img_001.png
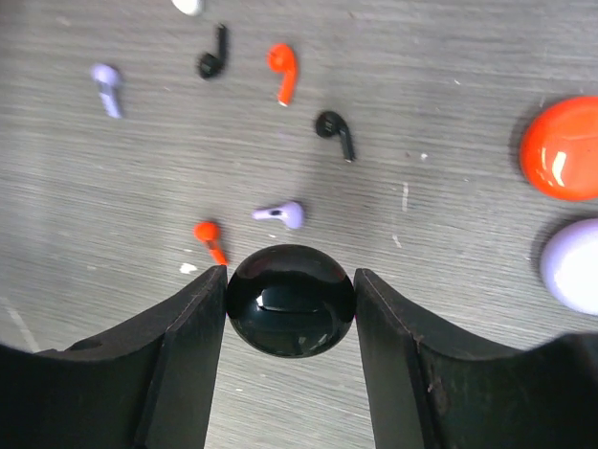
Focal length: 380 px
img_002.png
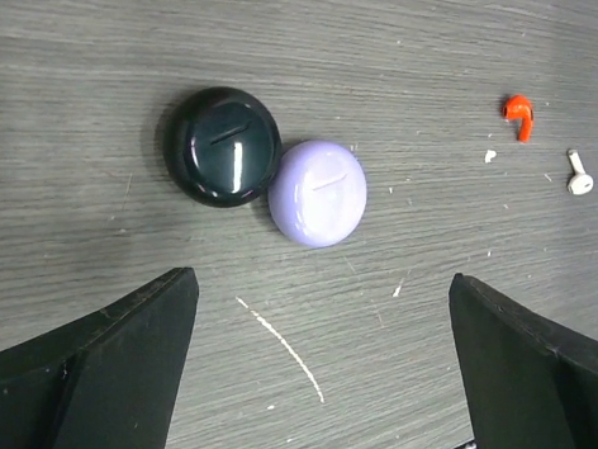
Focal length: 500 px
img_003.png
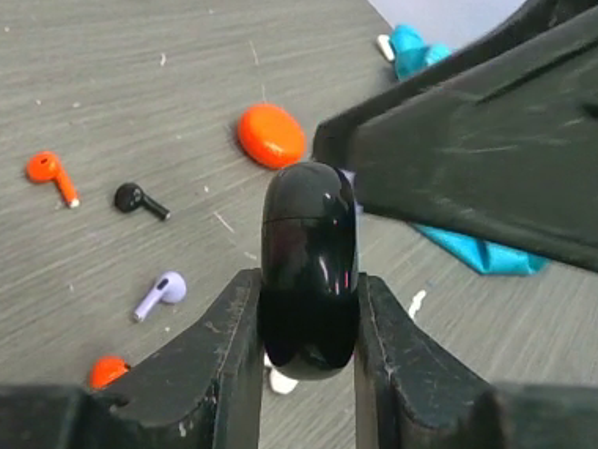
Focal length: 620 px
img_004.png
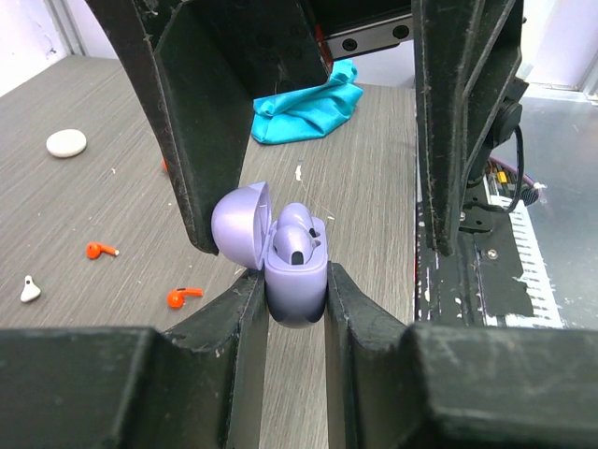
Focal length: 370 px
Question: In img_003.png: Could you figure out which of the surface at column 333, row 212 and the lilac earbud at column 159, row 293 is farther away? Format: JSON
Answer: {"result": "lilac earbud at column 159, row 293"}

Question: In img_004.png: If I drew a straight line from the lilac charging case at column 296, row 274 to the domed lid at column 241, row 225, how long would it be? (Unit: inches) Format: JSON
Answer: {"result_in": 0.9}

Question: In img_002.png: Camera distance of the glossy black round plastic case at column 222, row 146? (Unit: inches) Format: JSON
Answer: {"result_in": 7.7}

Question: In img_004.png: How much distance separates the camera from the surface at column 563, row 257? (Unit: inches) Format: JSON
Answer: {"result_in": 15.2}

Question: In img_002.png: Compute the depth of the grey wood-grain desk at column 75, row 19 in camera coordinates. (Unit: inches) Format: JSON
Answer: {"result_in": 7.3}

